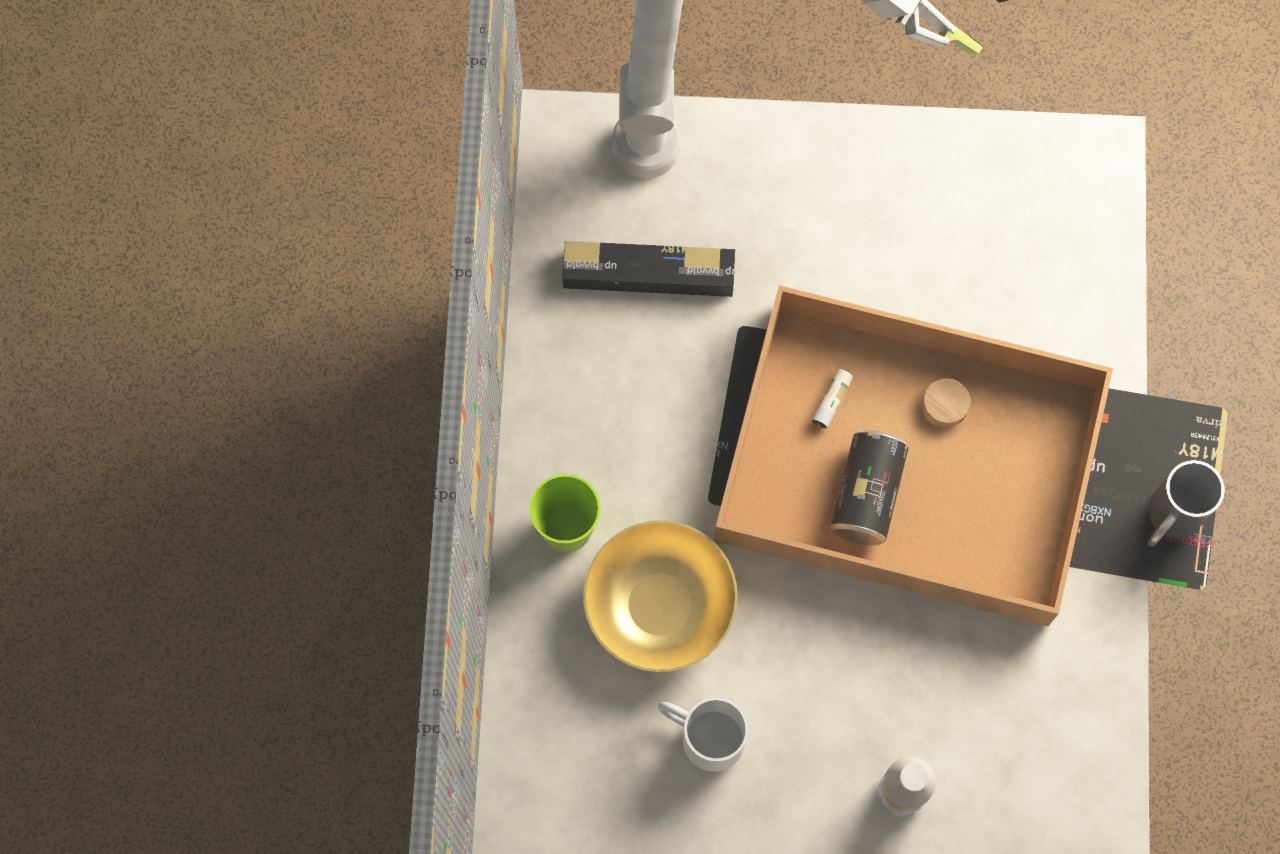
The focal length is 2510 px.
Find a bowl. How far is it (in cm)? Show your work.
Position in the image: (660, 596)
Edges: (606, 542), (714, 649)
Size in the image = √((714 - 606)² + (649 - 542)²) = 152 px
Physical size ≈ 17.5 cm
Depth = focal length × physical size / size in the image = 2510 × 17.5 / 152 = 289.0 cm
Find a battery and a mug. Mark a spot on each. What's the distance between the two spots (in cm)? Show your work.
Battery: pixel (832, 398), depth ≈ 295.3 cm
Mug: pixel (1184, 500), depth ≈ 293.9 cm
Gap across the image ≈ 42.9 cm
Depth gap = 295.3 - 293.9 = 1.4 cm
Total distance = √(gap across the image² + depth gap²) = √(42.9² + 1.4²) = 42.9 cm
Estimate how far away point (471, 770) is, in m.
2.767
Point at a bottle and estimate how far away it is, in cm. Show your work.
Position in the image: (906, 786)
Edges: (886, 771), (927, 801)
Size in the image = √((927 - 886)² + (801 - 771)²) = 51 px
Physical size ≈ 5.5 cm
Depth = focal length × physical size / size in the image = 2510 × 5.5 / 51 = 270.7 cm
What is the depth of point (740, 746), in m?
2.780
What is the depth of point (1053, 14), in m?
3.942
